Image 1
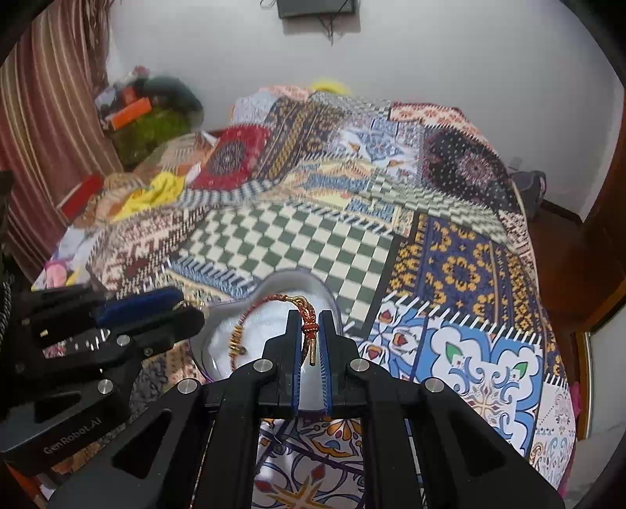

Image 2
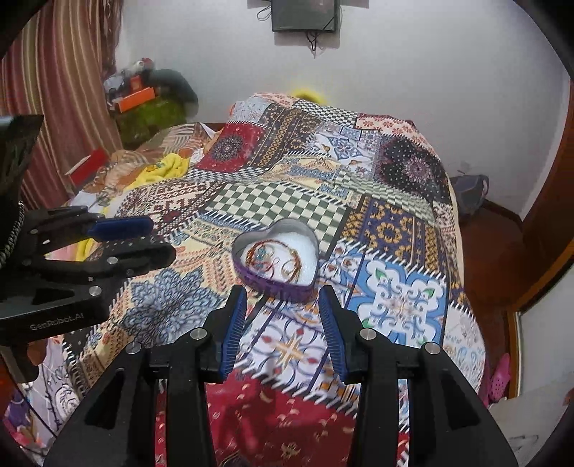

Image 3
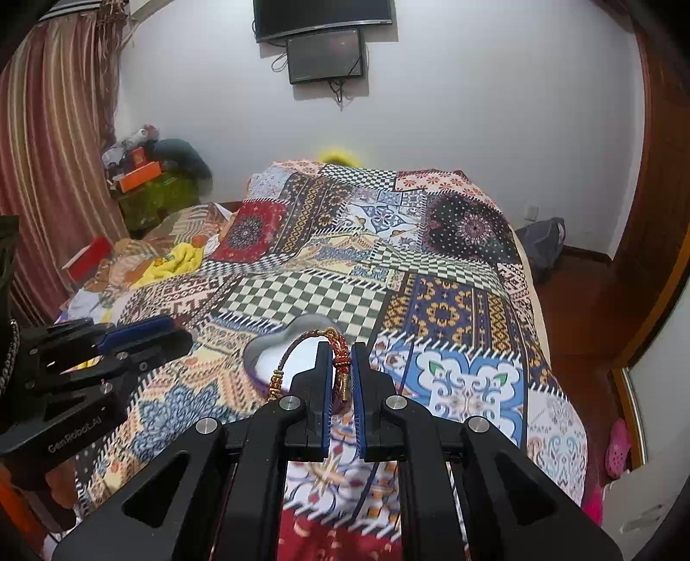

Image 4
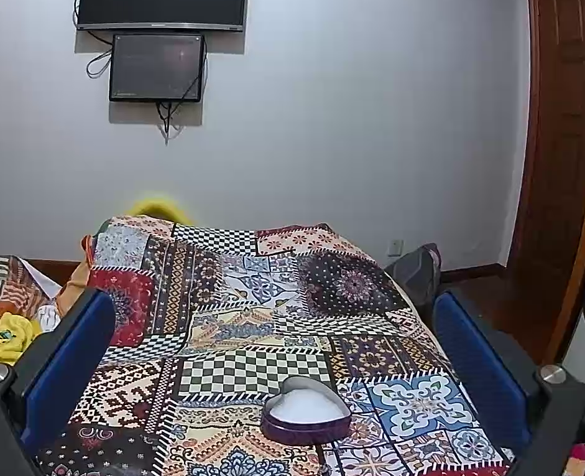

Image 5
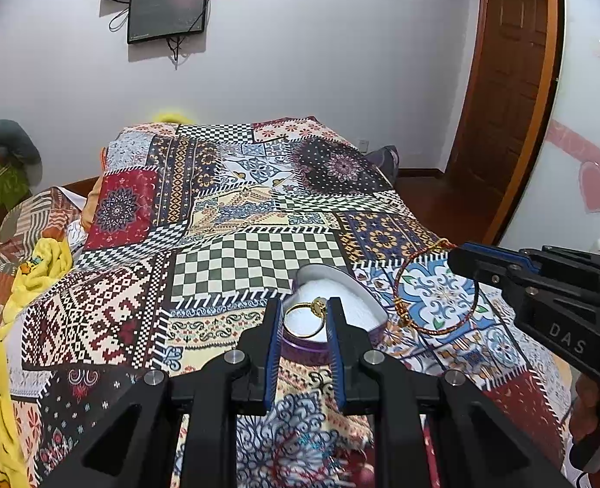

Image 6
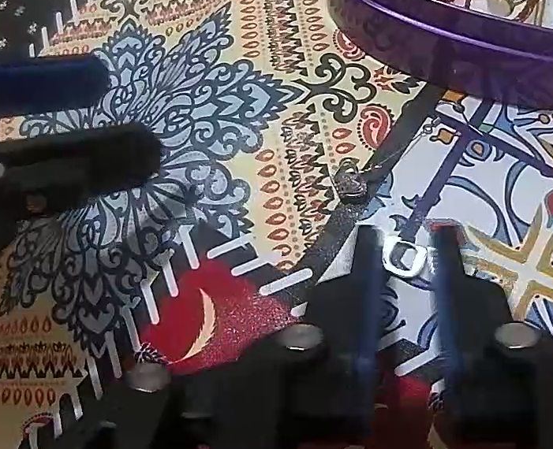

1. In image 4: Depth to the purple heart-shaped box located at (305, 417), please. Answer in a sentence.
The camera is 0.402 m from the purple heart-shaped box located at (305, 417).
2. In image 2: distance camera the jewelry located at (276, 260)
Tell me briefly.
Roughly 0.247 m from the viewpoint.
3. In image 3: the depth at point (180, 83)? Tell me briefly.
Depth: 1.178 m.
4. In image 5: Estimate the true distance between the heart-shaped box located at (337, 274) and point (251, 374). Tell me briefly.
Straight line: 0.202 m.
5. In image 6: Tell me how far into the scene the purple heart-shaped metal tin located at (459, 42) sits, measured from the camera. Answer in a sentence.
The camera is 0.126 m from the purple heart-shaped metal tin located at (459, 42).
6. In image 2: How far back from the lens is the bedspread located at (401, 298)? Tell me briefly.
Approximately 0.235 m.
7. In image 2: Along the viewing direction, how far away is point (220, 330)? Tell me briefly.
Maybe 0.081 m.
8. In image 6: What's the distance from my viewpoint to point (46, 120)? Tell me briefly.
Estimated at 0.187 m.
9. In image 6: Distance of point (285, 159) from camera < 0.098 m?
no
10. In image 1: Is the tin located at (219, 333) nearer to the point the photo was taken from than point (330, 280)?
yes
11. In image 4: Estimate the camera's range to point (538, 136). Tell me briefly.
Approximately 1.865 m.
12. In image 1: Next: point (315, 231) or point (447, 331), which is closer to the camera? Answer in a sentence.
Point (447, 331) is closest.
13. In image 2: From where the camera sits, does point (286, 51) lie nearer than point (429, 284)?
no
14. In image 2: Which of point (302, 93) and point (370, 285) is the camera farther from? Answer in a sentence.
I think point (302, 93).
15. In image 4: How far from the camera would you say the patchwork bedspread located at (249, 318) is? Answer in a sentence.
I'd estimate 0.758 m.
